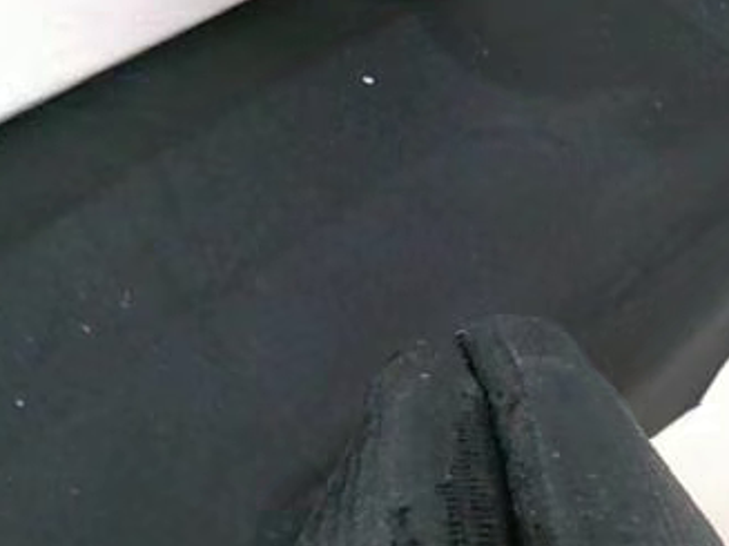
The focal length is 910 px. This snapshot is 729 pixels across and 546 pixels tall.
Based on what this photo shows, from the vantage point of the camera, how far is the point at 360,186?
204 mm

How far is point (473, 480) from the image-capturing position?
0.07 meters

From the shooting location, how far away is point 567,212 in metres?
0.20

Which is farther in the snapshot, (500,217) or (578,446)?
(500,217)

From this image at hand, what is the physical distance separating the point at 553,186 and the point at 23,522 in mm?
127

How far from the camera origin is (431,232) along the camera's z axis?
0.605ft

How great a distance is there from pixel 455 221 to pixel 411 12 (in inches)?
2.87

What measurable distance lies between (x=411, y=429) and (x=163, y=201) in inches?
5.12

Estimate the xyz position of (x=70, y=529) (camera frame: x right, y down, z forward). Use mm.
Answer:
(-48, 42, 152)

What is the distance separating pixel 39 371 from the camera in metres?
0.17

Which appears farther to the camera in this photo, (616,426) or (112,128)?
(112,128)

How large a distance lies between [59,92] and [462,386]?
14.7 cm

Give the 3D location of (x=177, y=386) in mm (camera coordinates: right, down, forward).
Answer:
(-35, 21, 173)

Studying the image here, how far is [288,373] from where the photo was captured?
0.592 feet

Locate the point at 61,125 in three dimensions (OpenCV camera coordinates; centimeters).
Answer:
(-6.3, -3.1, 19.3)

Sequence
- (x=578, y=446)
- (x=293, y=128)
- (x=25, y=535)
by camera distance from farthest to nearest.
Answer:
(x=293, y=128), (x=25, y=535), (x=578, y=446)

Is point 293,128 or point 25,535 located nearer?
point 25,535

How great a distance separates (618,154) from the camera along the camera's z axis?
216mm

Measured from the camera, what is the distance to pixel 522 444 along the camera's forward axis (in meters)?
0.07

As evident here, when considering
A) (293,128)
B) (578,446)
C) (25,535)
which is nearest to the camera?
(578,446)

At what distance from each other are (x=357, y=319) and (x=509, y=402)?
118mm

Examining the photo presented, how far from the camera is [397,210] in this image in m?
0.20
